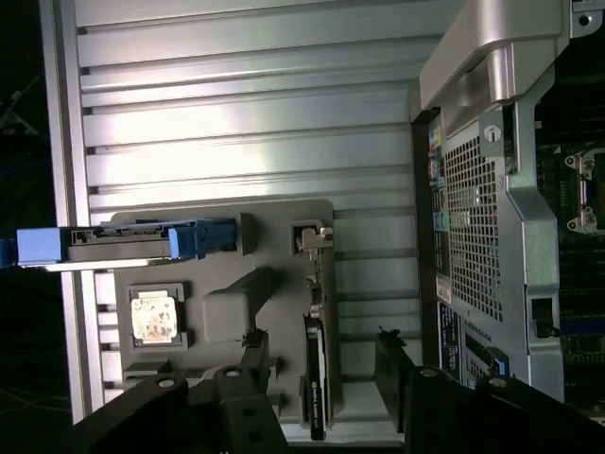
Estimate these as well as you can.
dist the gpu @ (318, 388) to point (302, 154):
0.207 metres.
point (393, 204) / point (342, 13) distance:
0.186 metres.
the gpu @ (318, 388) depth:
0.281 metres.
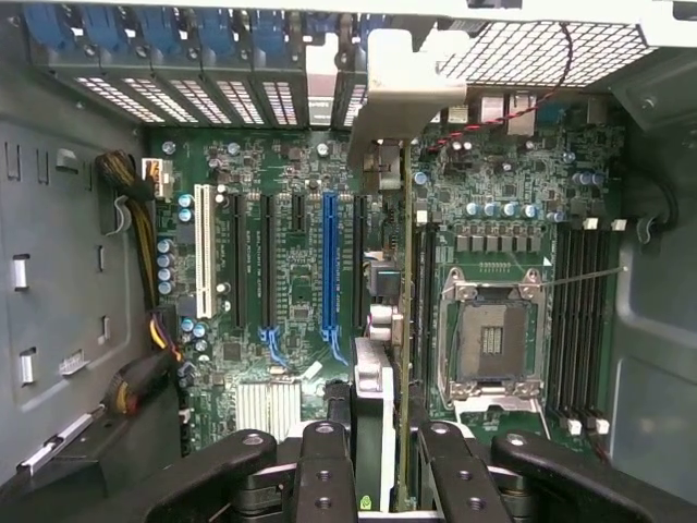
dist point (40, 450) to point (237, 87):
0.178 metres.
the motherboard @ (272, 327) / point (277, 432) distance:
0.075 metres.
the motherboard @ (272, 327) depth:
0.284 metres.
